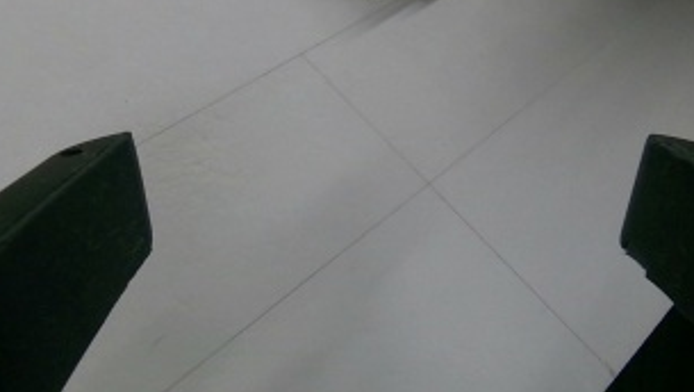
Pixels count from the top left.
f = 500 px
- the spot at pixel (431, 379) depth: 18.6 cm.
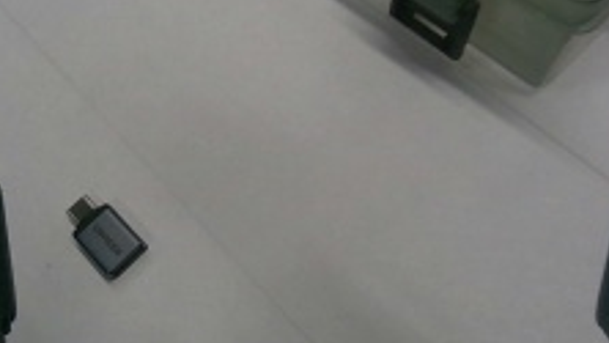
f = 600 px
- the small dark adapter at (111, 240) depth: 17.1 cm.
